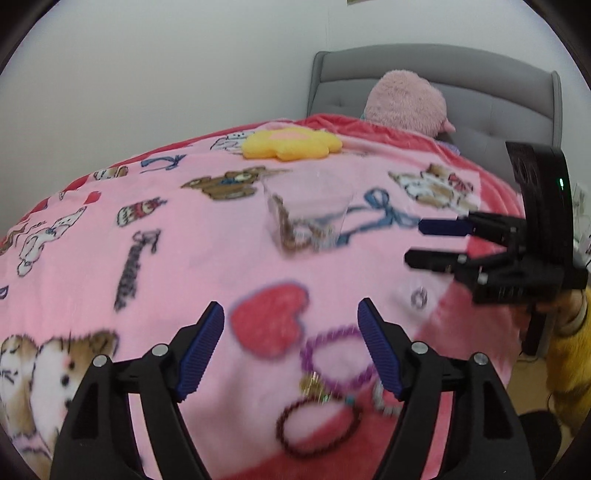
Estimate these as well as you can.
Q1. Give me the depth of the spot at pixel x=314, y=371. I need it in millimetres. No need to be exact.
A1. 155

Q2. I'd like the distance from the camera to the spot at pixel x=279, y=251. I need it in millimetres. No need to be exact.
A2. 272

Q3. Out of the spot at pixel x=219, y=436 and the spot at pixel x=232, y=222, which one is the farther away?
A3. spot at pixel x=232, y=222

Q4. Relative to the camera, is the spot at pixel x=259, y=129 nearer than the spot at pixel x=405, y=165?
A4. No

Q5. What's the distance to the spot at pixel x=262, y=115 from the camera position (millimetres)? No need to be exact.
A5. 1262

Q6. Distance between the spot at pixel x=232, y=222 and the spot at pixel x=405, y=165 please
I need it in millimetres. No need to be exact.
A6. 499

